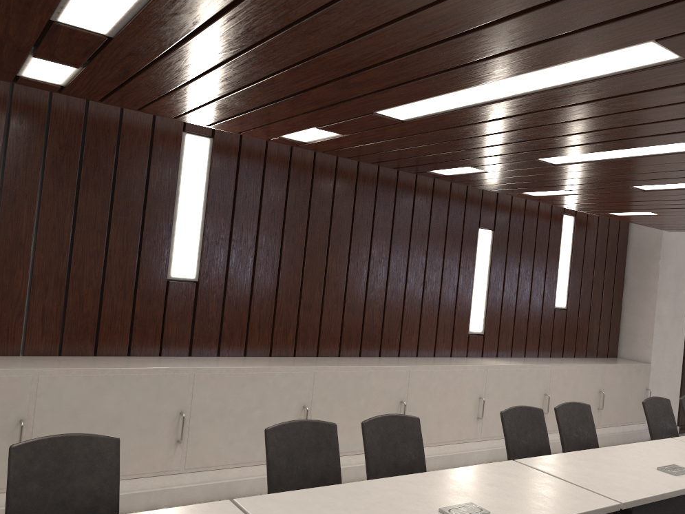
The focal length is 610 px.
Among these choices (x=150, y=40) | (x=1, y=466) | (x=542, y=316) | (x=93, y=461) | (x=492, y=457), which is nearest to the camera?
(x=93, y=461)

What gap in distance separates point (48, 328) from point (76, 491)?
6.49 feet

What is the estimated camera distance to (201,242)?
4.47 m

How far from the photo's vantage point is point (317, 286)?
5.04 m

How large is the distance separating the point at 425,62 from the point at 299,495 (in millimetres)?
1709

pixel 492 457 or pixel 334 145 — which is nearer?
pixel 334 145

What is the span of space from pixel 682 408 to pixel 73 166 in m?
4.73

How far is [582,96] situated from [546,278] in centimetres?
442

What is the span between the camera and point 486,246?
6174 mm

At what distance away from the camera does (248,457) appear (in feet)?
14.0

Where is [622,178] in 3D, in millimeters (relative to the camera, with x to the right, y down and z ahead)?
(1954, -545, 4265)

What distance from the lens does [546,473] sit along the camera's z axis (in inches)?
114

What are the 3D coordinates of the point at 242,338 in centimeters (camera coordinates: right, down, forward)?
(-76, 62, 467)

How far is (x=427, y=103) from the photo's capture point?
2.94 meters

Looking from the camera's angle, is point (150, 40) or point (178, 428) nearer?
point (150, 40)

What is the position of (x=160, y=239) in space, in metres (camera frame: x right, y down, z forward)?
(-1.28, -0.12, 4.29)

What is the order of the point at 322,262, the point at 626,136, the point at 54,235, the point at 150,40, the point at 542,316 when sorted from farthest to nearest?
the point at 542,316 > the point at 322,262 > the point at 54,235 > the point at 626,136 > the point at 150,40

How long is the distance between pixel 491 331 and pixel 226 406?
3126 millimetres

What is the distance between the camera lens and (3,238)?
3.74 metres

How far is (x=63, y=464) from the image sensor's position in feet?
7.22

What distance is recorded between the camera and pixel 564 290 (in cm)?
692

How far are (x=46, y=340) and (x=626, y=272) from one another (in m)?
6.55

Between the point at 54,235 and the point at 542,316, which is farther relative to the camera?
the point at 542,316
